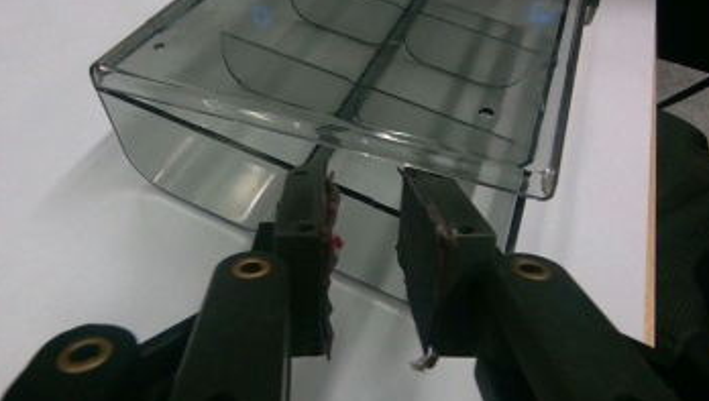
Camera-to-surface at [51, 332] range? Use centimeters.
12.4
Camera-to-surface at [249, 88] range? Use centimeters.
18.8
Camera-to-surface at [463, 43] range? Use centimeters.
22.7
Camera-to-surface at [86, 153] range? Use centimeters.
16.0
